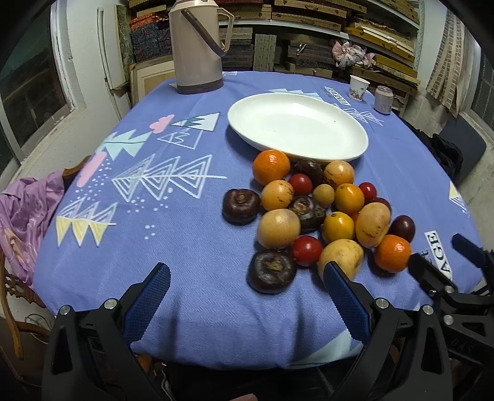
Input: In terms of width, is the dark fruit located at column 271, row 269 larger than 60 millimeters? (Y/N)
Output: N
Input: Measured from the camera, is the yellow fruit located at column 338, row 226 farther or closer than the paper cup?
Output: Closer
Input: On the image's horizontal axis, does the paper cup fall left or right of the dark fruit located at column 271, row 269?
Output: Right
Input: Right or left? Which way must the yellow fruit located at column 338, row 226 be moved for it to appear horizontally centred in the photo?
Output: Left
